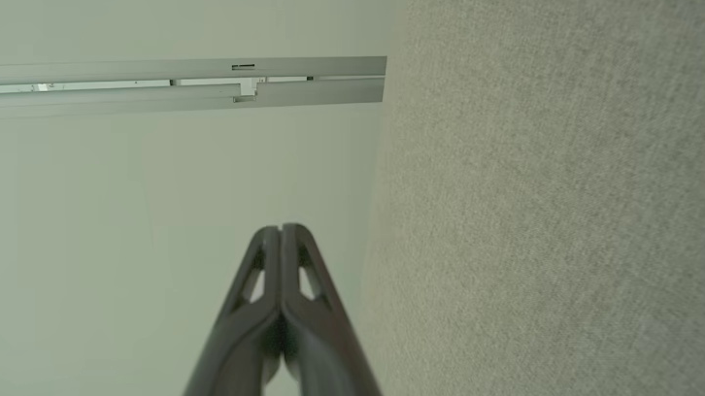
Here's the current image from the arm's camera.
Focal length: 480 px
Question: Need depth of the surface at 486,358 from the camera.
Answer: Roughly 0.272 meters from the viewpoint.

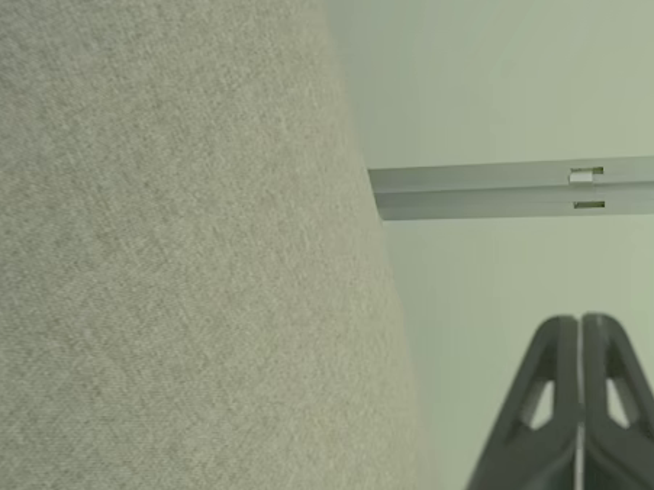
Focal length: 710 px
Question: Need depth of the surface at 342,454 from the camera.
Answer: Roughly 0.351 meters from the viewpoint.

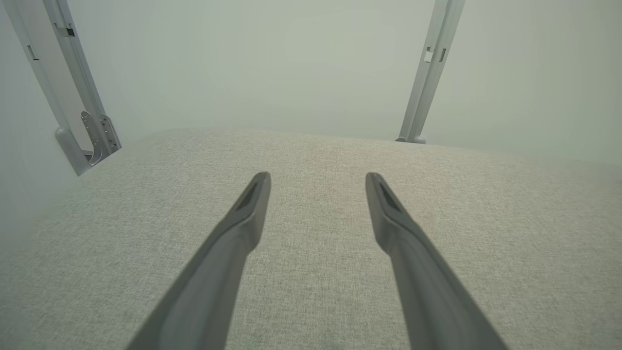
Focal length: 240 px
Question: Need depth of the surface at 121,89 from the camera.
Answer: Roughly 0.634 meters from the viewpoint.

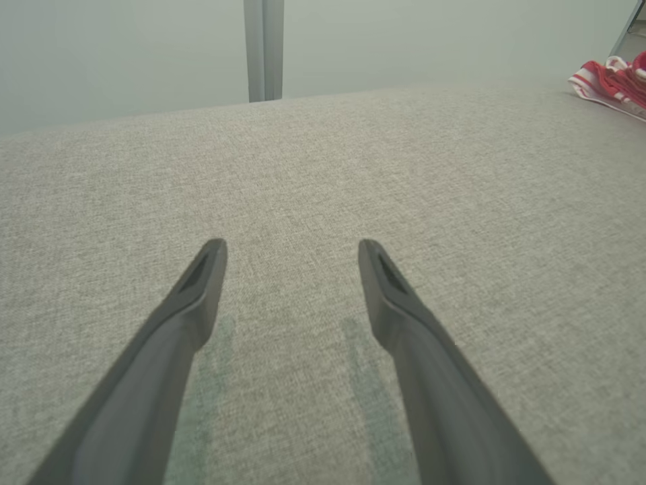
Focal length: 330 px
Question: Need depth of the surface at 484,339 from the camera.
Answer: Roughly 0.126 meters from the viewpoint.

